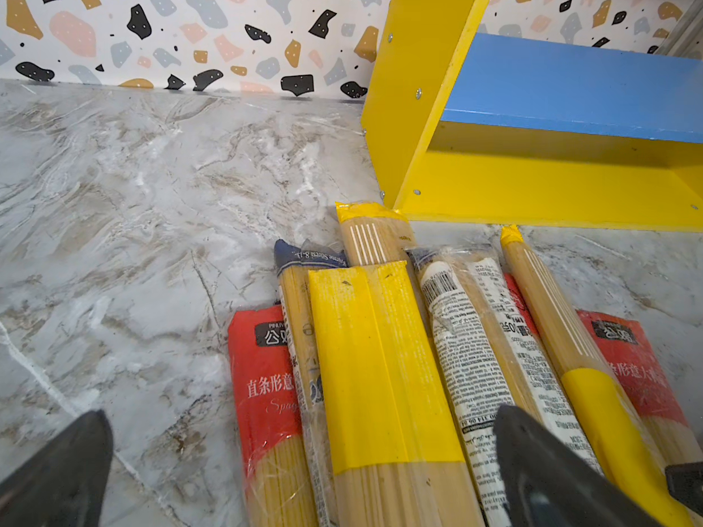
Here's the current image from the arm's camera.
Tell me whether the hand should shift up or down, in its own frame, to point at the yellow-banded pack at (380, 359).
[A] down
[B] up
[A] down
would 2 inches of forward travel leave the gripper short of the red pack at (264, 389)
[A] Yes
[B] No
[A] Yes
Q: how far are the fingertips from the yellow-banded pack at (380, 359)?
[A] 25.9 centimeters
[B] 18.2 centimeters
[B] 18.2 centimeters
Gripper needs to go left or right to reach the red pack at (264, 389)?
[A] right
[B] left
[B] left
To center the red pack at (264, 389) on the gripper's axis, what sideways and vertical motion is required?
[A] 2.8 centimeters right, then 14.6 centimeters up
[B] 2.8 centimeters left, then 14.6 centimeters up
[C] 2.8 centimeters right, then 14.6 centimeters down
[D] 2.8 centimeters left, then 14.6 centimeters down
[D] 2.8 centimeters left, then 14.6 centimeters down
